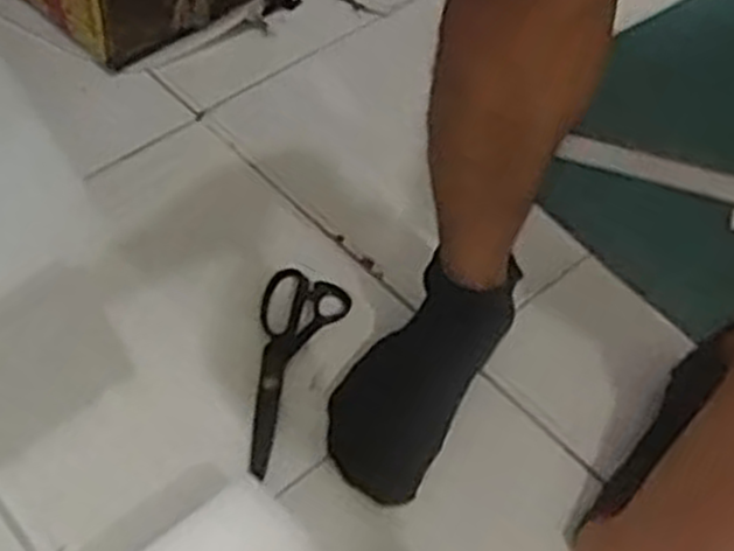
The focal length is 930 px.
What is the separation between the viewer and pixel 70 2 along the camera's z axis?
39.29 inches

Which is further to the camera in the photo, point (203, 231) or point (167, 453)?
point (203, 231)

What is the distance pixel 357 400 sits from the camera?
0.806m

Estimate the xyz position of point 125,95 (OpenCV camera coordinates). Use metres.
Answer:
(-0.280, -0.209, 1.060)

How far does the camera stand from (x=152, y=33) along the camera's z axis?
1046mm

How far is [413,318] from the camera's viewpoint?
33.47 inches

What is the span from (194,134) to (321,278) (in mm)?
248

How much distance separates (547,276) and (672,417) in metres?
0.193

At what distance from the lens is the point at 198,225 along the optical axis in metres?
0.945

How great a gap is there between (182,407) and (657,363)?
427mm

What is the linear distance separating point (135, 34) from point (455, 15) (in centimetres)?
52.8

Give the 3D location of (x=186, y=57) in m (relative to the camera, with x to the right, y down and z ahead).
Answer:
(-0.217, -0.260, 1.103)

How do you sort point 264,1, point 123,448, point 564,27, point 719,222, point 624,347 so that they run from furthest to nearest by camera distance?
point 264,1 → point 719,222 → point 624,347 → point 123,448 → point 564,27

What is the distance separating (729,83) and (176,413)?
85.8 cm

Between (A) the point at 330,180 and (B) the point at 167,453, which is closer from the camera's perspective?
(B) the point at 167,453

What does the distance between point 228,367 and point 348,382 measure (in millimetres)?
109

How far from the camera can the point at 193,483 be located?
75.4 cm

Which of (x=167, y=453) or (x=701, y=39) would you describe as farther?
(x=701, y=39)

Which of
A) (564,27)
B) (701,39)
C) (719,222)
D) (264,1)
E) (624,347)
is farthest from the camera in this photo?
(701,39)

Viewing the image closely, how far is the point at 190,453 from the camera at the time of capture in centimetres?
76.7

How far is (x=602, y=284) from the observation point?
3.033ft

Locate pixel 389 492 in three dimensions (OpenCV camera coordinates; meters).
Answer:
(0.017, 0.177, 0.762)

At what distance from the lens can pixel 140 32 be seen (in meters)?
1.030
